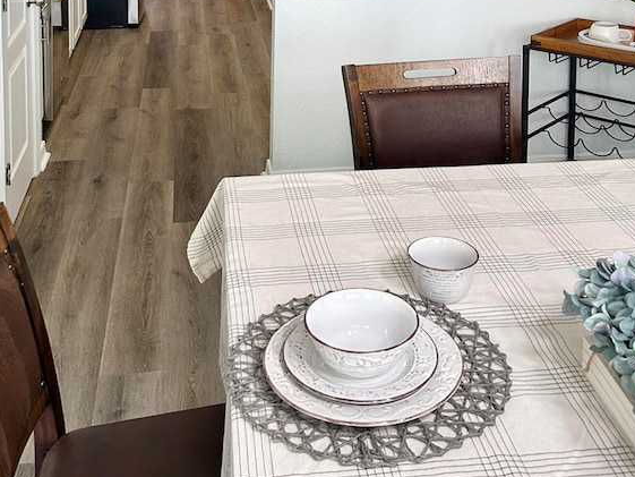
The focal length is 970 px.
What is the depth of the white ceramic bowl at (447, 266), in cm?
155.4
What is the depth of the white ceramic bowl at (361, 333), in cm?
139.2
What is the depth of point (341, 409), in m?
1.28
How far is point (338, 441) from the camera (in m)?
1.24
